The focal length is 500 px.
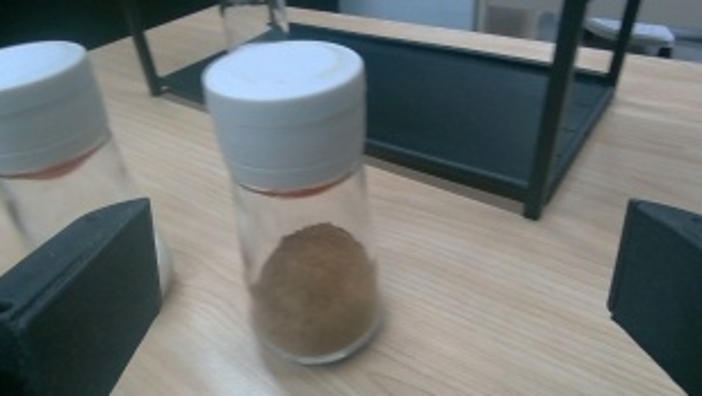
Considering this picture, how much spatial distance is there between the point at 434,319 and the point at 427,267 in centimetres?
4.2

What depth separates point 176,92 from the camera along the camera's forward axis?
54.5 centimetres

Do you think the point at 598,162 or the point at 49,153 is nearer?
the point at 49,153

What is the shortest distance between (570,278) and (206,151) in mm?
318

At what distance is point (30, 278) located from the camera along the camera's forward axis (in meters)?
0.068

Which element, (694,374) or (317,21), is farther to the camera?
(317,21)

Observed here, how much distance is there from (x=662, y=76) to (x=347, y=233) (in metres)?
0.461

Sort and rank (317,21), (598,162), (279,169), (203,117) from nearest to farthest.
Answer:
(279,169) → (598,162) → (203,117) → (317,21)

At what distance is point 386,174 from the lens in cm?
40.1

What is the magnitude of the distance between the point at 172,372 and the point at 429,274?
0.155 meters

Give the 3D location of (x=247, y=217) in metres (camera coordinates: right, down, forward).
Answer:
(-0.042, 0.008, 0.201)

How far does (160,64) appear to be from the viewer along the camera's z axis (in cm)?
66.4

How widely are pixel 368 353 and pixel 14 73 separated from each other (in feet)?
0.666

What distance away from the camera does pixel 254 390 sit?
0.811 feet

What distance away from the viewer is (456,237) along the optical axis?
1.087 ft

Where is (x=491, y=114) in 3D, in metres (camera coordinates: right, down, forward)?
(0.126, -0.075, 0.448)

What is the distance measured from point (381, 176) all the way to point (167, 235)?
6.61 inches

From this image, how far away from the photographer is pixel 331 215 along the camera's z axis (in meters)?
0.206

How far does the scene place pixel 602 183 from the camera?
1.211 feet

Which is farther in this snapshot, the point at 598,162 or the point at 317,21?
the point at 317,21

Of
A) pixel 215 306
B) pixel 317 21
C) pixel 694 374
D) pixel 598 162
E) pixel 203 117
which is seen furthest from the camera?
pixel 317 21

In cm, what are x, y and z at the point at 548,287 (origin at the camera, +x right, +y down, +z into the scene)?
(11.3, 5.2, 29.0)

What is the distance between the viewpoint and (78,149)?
19.7 centimetres
